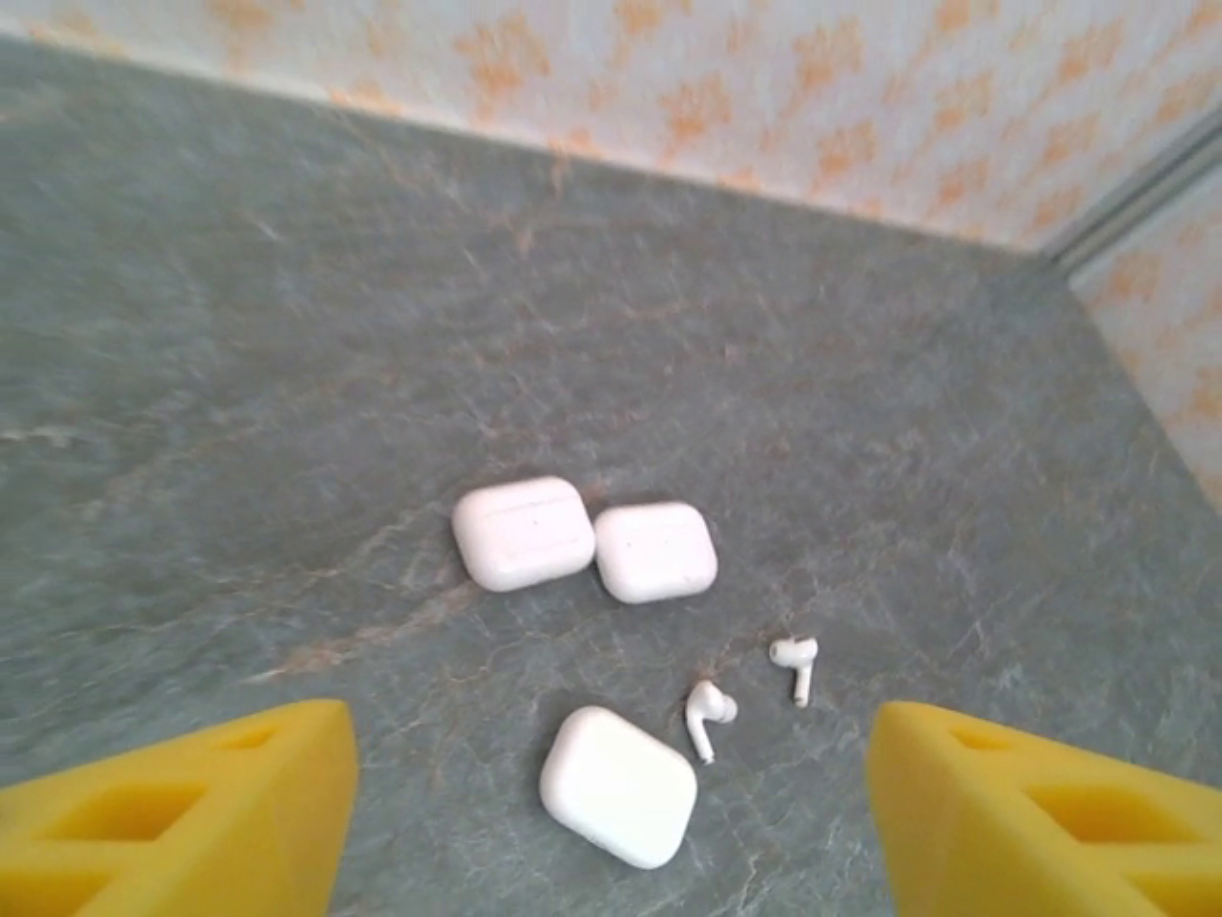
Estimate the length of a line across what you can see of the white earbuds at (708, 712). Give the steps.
True span ≈ 2.5 cm
Endpoints: (693, 743), (720, 690)
Span in the image = √((720 - 693)² + (743 - 690)²) = 59 px
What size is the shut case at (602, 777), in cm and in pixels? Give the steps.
True span ≈ 6.0 cm
Endpoints: (552, 747), (686, 828)
Span in the image = √((686 - 552)² + (828 - 747)²) = 157 px
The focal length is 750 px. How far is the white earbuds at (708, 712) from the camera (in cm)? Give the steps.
Distance = focal length × true span / span in the image = 750 × 2.5 / 59 = 31.8 cm
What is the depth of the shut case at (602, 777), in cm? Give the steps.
Distance = focal length × true span / span in the image = 750 × 6.0 / 157 = 28.7 cm
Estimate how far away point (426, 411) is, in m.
0.345
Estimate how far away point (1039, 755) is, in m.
0.075
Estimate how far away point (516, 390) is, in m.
0.374
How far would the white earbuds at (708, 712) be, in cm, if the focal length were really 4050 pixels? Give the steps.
Distance = focal length × true span / span in the image = 4050 × 2.5 / 59 = 171.6 cm
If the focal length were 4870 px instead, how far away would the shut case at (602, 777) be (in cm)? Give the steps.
Distance = focal length × true span / span in the image = 4870 × 6.0 / 157 = 186.1 cm
